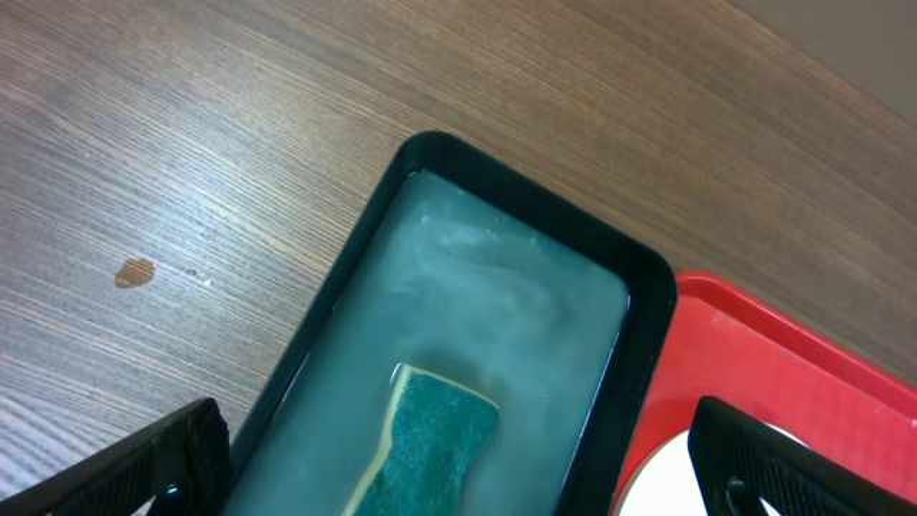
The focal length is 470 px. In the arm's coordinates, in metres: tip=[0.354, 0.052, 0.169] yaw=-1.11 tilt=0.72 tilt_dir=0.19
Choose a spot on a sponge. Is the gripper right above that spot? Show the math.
Sponge: pixel (429, 429)
Spot straight below the gripper: (384, 389)
Offset right in the picture ≈ 0.021 m
Offset up in the picture ≈ -0.018 m
Picture right, in the arm's axes = (cos(yaw), sin(yaw)) = (cos(-1.11), sin(-1.11)) = (0.445, -0.896)
Picture up, in the arm's axes = (-sin(yaw), cos(yaw)) = (0.896, 0.445)
Move = offset right × picture right + offset up × picture up = 0.021 × (0.445, -0.896) + (-0.018) × (0.896, 0.445) = (-0.007, -0.027) m
New position = tip + move = (0.354, 0.052) + (-0.007, -0.027) = (0.347, 0.025) m
Length of the move = √((-0.007)² + (-0.027)²) = 0.028 m
Lined up (within 0.02 m)? 0.028 ≥ 0.02, so no
